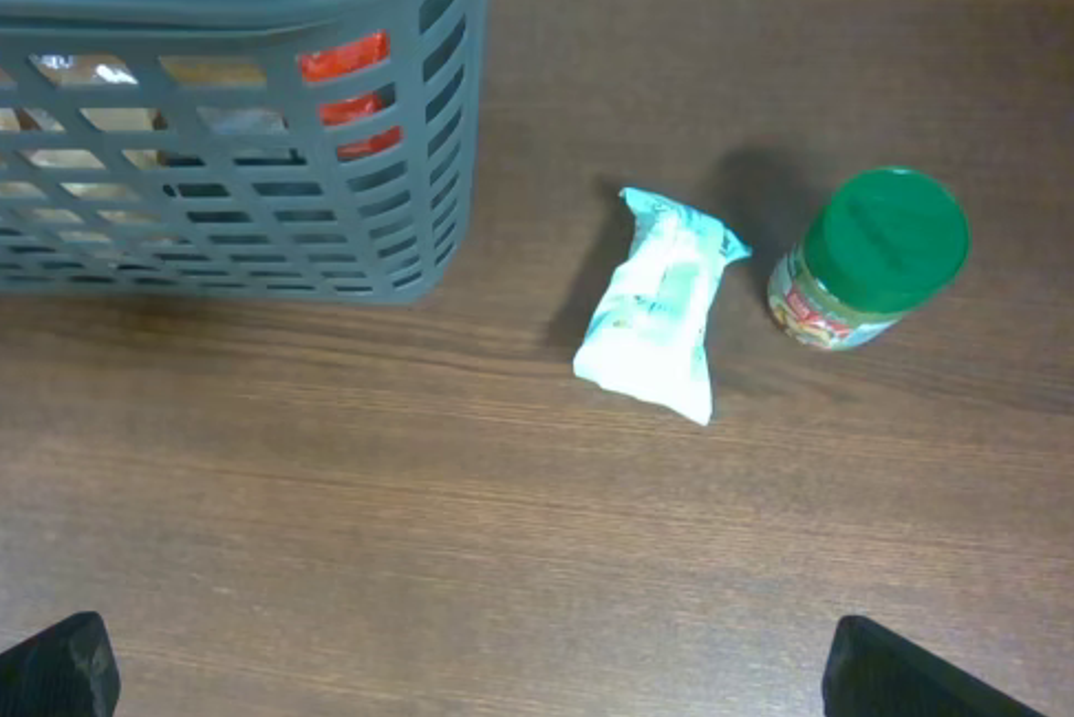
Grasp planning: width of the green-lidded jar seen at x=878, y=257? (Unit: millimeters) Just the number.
60
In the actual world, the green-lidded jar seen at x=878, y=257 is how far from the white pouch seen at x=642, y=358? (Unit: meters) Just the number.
0.117
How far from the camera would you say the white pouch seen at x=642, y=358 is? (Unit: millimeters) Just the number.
369
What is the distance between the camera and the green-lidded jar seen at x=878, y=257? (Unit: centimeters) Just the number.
32.8
